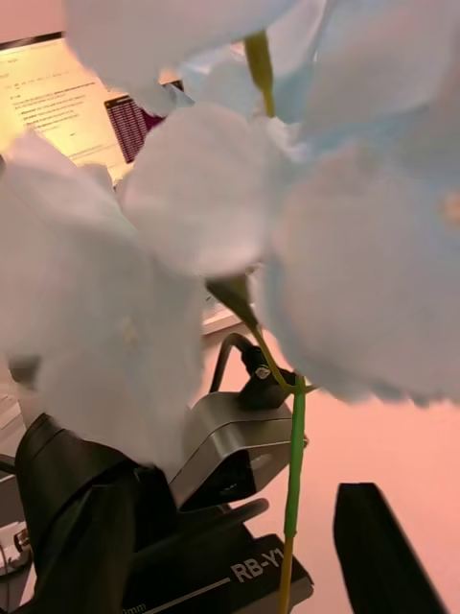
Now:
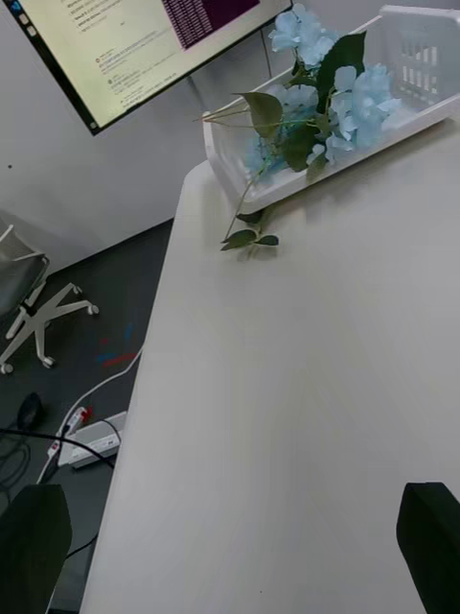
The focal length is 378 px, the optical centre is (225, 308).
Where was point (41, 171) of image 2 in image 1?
out of view
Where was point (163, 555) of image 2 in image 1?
out of view
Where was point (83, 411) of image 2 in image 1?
out of view
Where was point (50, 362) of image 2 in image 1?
out of view
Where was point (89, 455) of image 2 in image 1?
out of view
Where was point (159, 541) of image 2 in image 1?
out of view
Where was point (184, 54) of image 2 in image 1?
[126, 166]
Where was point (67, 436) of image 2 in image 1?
out of view
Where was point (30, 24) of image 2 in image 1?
out of view
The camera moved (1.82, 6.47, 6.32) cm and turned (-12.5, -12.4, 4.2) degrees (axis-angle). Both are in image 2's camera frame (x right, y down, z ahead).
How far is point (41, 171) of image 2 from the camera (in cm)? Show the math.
Same point in image 1: out of view, so can't triangulate
Depth by eye ≈ 240.8 cm
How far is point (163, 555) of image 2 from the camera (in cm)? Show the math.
Same point in image 1: out of view, so can't triangulate
Depth by eye ≈ 30.4 cm
